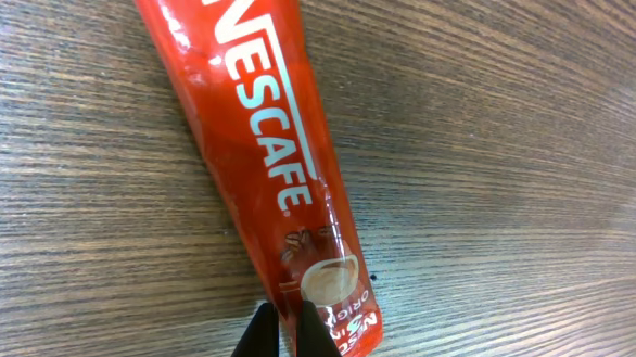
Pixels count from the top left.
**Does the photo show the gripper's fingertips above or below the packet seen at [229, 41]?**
below

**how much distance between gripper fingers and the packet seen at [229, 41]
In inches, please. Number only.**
3

